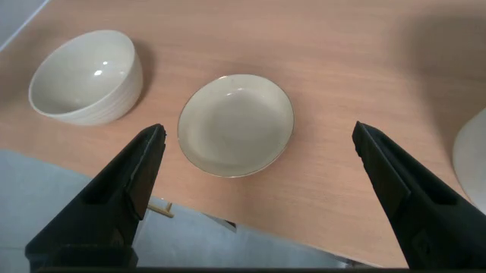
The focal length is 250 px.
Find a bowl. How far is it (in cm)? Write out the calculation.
Position in the image: (235, 128)
Opposite edges: (178, 125), (293, 125)
Apparent span = 293 − 178 = 115 px
Real span ≈ 14.8 cm
Depth = focal length × real span / apparent span = 250 × 14.8 / 115 = 32.2 cm
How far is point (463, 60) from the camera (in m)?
0.333
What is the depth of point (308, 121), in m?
0.315
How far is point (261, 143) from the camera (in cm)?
30.7
